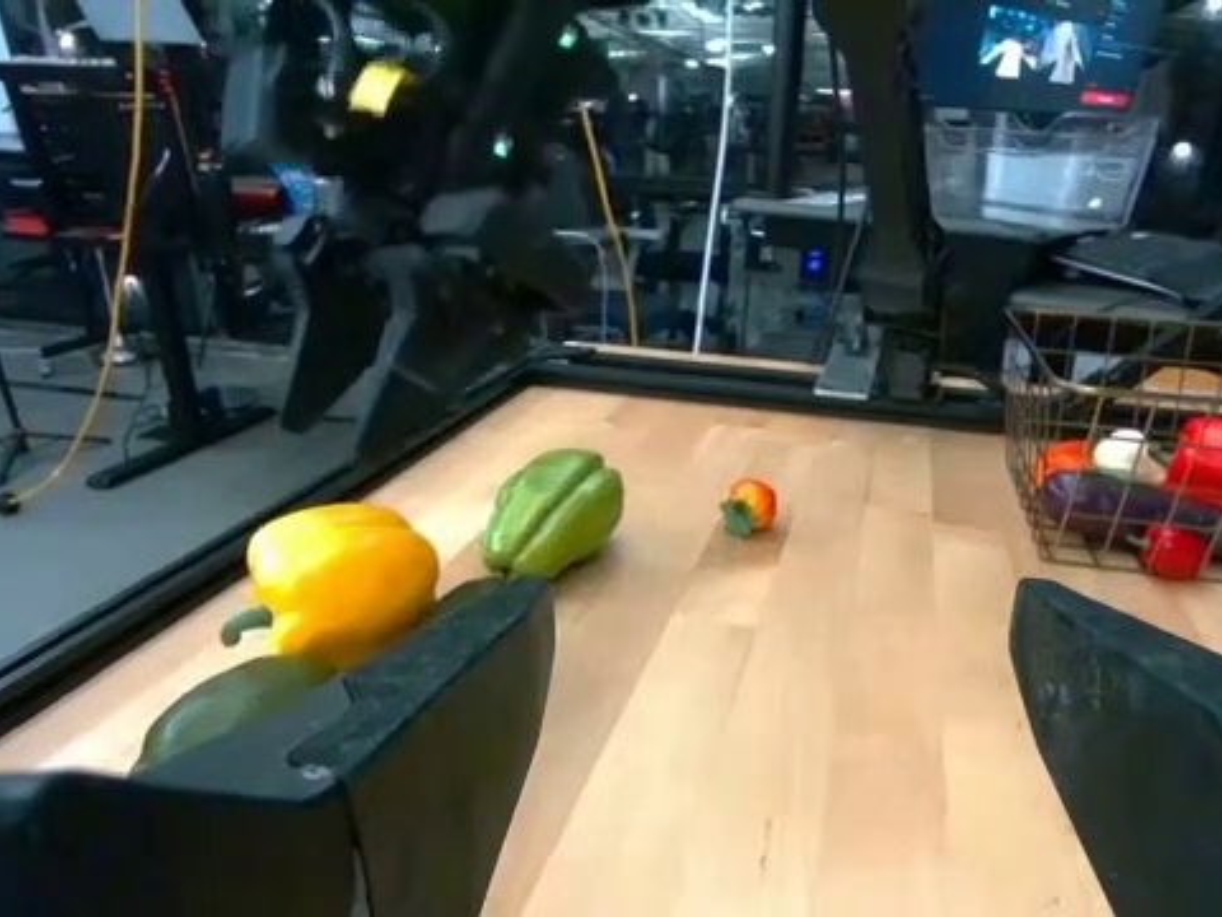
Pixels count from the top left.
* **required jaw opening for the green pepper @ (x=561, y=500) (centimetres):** 8.7
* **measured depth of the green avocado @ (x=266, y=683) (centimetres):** 31.3
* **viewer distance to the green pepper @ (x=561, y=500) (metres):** 0.466
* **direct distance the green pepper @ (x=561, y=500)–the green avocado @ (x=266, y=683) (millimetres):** 186
